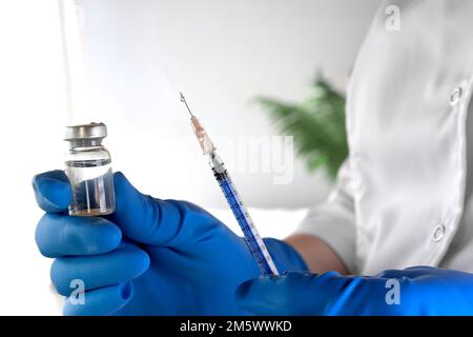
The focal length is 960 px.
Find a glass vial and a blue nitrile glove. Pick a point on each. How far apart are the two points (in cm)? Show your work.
Glass vial: at (89, 171), depth ~ 42.6 cm
Blue nitrile glove: at (144, 255), depth ~ 44.3 cm
Difference in the image plane ~ 4.5 cm
Depth difference = 44.3 - 42.6 = 1.7 cm
Total distance = sqrt(difference in the image plane**2 + depth difference**2) = sqrt(4.5**2 + 1.7**2) = 4.8 cm
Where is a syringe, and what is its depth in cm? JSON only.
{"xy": [232, 198], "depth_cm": 44.2}
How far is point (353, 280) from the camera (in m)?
0.398
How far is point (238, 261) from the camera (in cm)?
48.4
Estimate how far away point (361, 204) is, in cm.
58.6
